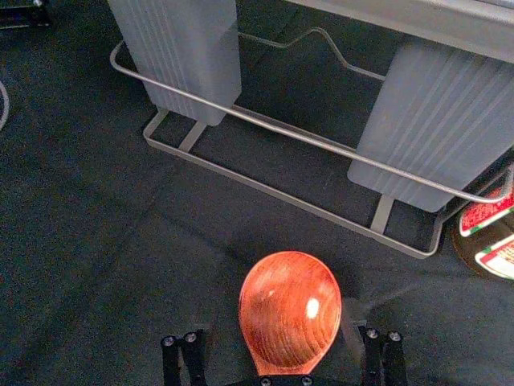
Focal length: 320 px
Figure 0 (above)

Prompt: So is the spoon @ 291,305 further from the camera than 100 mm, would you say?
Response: yes

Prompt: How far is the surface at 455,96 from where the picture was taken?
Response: 122 mm

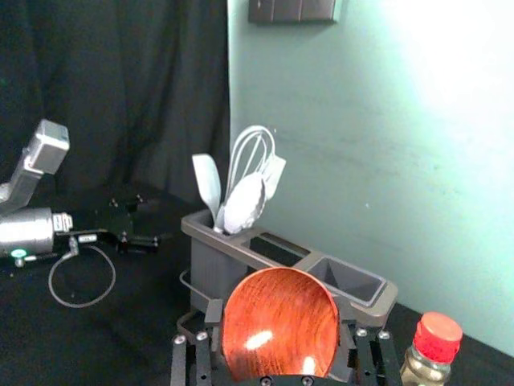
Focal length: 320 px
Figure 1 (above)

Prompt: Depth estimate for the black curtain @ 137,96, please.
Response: 857 mm

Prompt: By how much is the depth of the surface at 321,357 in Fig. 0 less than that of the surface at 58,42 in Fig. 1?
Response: 501 mm

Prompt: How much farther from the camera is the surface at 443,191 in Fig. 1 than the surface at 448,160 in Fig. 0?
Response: 557 mm

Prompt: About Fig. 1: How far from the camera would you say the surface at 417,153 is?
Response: 723 mm

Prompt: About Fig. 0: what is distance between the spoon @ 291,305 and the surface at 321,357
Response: 34 mm

